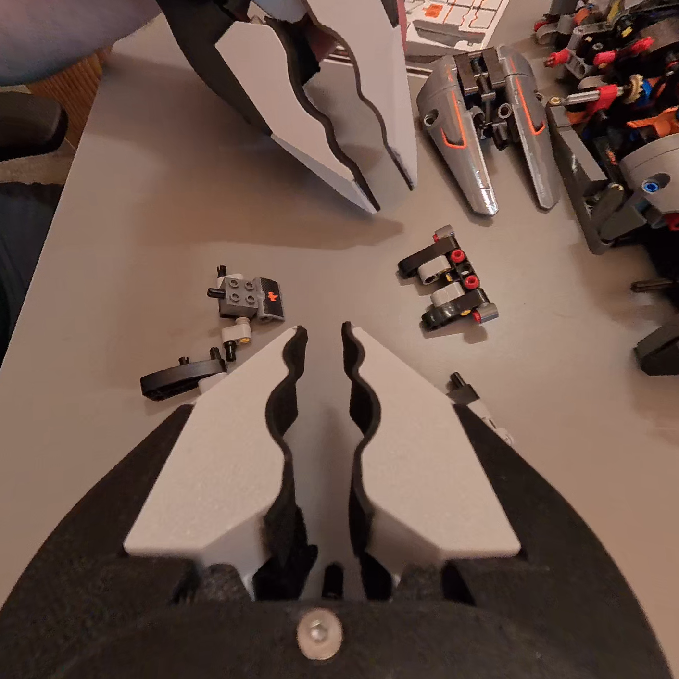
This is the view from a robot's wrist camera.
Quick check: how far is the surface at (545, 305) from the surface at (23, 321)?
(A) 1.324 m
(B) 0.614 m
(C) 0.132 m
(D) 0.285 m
(D) 0.285 m
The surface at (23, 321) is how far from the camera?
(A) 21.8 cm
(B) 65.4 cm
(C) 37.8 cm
(A) 21.8 cm
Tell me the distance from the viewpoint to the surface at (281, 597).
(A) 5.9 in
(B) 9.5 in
(A) 5.9 in
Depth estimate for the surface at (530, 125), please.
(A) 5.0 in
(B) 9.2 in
(B) 9.2 in
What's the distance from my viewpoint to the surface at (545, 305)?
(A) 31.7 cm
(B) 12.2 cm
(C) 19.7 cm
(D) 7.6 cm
(C) 19.7 cm
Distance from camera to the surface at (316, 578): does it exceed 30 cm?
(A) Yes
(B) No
(B) No
